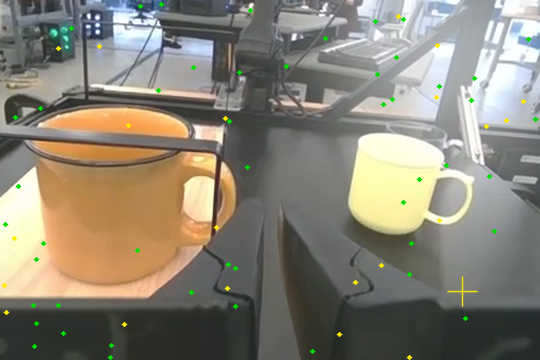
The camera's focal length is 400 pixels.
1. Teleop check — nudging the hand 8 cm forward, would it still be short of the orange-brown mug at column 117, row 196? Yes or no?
Yes
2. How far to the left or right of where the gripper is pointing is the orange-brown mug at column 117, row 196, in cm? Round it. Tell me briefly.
My estimate is 8 cm left.
